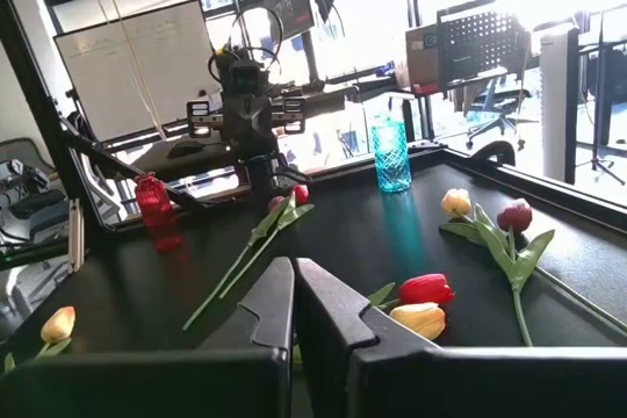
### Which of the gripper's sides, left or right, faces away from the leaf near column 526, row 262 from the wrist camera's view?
Left.

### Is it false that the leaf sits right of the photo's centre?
No.

